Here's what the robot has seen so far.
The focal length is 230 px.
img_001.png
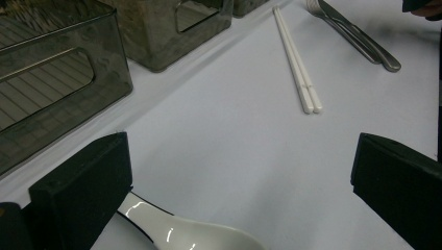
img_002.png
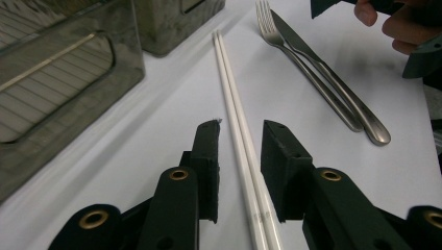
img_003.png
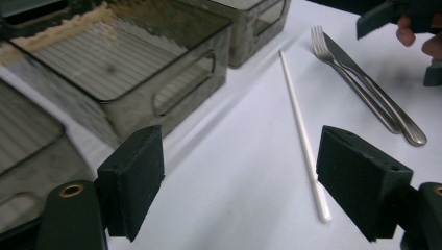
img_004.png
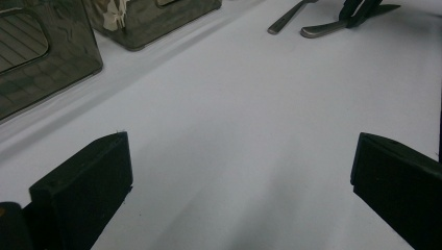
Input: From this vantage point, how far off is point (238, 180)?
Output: It's about 14.6 cm away.
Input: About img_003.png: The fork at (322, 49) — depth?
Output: Depth: 33.2 cm.
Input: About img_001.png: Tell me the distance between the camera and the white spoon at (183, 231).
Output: Roughly 14.4 cm.
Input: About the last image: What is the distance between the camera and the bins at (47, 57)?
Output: It's about 15.4 cm away.
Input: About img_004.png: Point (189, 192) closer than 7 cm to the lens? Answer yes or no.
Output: No
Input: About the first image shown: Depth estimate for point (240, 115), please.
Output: That's 21.3 cm.
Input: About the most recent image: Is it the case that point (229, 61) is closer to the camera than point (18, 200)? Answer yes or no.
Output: No
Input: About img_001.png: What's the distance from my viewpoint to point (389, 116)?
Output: Approximately 22.7 cm.
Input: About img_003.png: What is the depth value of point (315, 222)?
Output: 18.0 cm or so.
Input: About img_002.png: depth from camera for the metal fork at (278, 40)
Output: 26.7 cm or so.
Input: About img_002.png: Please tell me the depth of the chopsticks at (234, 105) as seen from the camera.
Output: Estimated at 20.0 cm.
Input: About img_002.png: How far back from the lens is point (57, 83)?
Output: About 18.7 cm from the camera.
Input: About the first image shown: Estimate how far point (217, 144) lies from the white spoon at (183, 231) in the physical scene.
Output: Best guess: 7.1 cm.
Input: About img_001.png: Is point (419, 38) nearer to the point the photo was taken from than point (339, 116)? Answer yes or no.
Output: No
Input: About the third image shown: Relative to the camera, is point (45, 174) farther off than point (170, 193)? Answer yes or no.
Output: No
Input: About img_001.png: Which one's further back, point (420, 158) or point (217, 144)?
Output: Point (217, 144) is further away.
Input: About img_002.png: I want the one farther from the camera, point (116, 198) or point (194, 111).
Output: Point (194, 111), I'd say.
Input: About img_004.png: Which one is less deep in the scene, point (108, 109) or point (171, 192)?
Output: Point (171, 192).
